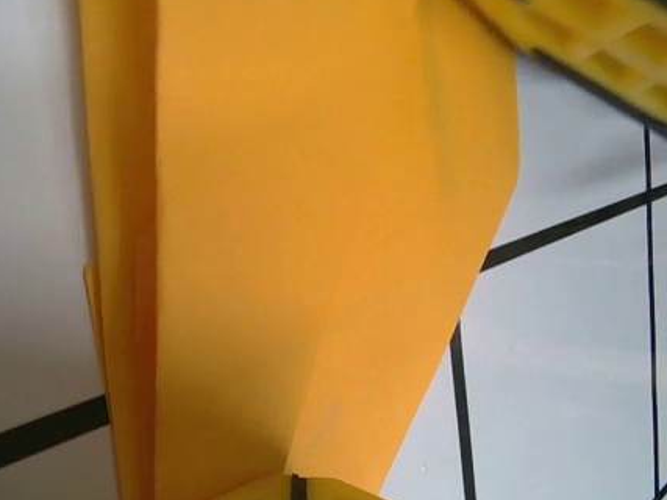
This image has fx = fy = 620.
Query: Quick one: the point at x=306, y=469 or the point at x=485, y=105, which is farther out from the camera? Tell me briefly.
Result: I'd go with the point at x=485, y=105.
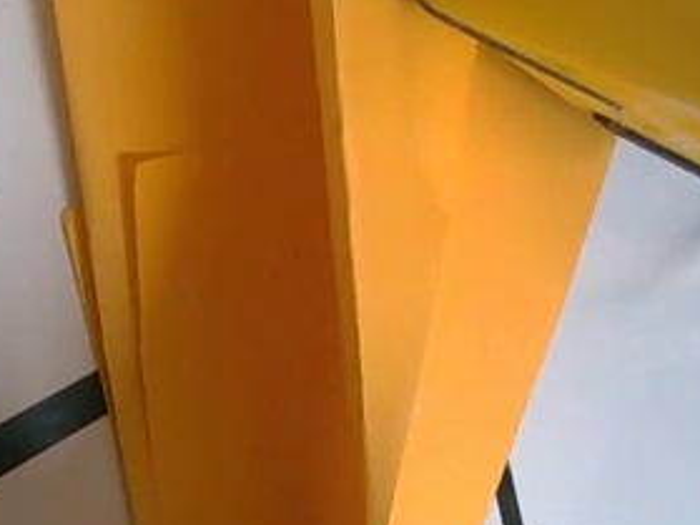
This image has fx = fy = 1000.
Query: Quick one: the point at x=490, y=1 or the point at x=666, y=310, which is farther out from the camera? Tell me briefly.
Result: I'd go with the point at x=666, y=310.
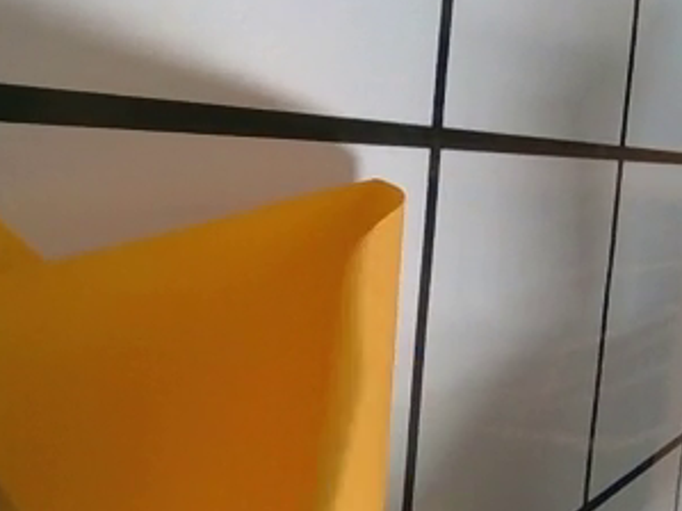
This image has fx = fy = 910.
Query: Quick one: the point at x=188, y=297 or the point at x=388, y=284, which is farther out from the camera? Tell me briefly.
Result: I'd go with the point at x=388, y=284.
